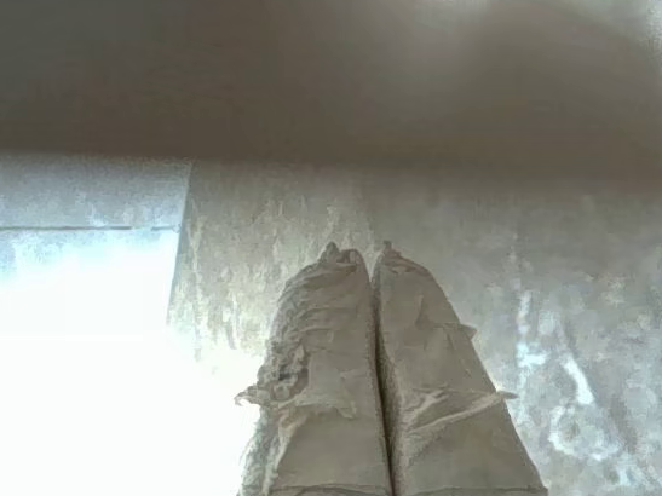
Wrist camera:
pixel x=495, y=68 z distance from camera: 0.321 metres
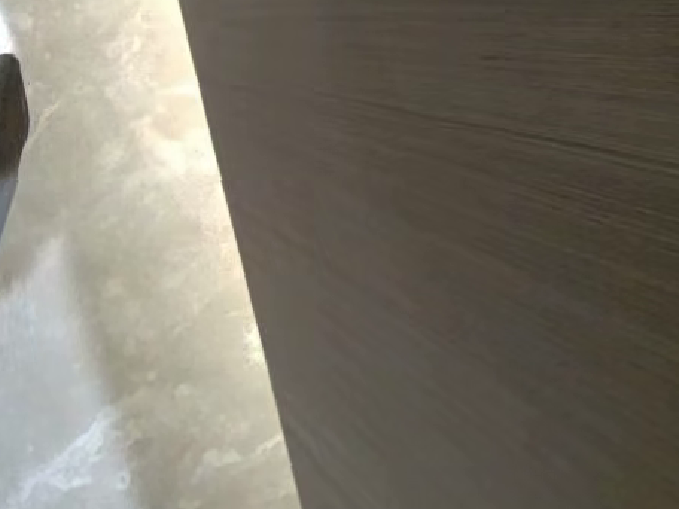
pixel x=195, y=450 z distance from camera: 0.582 metres
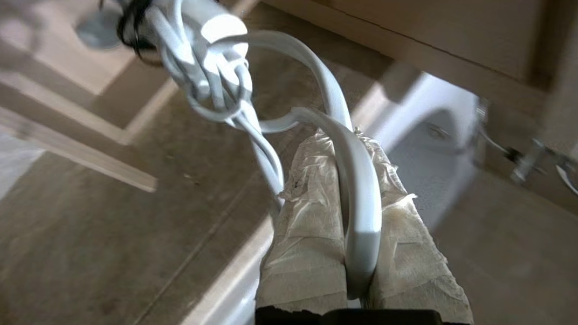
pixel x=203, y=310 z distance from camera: 0.508 metres
